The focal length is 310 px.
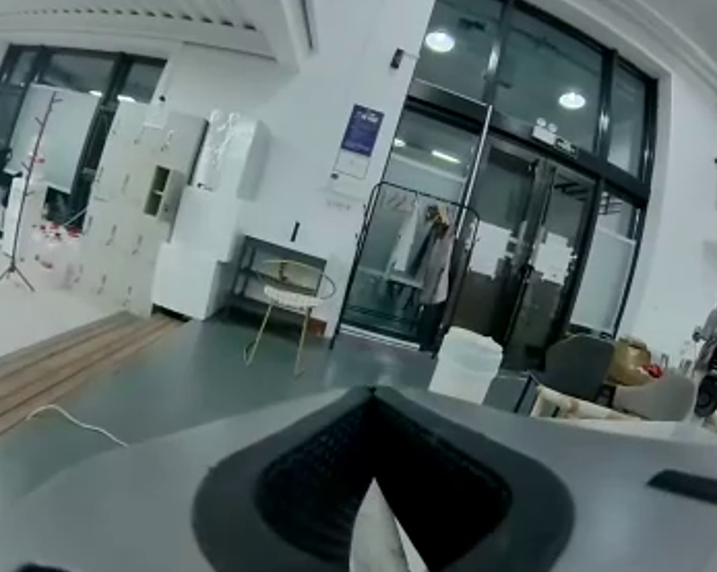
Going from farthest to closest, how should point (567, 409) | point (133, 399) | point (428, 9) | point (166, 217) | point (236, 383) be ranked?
point (428, 9) > point (166, 217) > point (236, 383) > point (133, 399) > point (567, 409)

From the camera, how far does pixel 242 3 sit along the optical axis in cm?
179.5

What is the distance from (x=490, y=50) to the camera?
8.828 feet

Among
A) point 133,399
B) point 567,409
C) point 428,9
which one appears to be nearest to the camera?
point 567,409

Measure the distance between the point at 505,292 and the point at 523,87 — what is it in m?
2.332

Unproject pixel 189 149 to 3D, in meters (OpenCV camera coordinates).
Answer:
(-1.323, -1.019, 2.095)

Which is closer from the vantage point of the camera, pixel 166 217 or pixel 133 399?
pixel 133 399

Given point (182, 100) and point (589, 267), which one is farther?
point (589, 267)

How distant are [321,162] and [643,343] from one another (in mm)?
4014

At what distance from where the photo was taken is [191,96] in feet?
7.730

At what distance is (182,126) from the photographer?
2060 mm

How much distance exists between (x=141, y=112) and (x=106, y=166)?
53.9 centimetres

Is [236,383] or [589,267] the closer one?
[236,383]

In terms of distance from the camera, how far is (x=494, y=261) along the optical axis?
308.7 centimetres

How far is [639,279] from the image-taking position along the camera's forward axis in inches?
120.13

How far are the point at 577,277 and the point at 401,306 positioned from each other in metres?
2.075

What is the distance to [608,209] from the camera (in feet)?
10.258

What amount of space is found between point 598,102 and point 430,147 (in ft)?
8.082

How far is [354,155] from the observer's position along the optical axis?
2551 mm

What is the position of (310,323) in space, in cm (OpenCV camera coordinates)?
(-41.9, 33.2, 276.2)

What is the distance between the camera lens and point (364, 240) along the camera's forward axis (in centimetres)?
283.8

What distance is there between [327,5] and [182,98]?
165.6 cm

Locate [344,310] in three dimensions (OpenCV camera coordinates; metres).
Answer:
(-0.129, 0.222, 2.783)
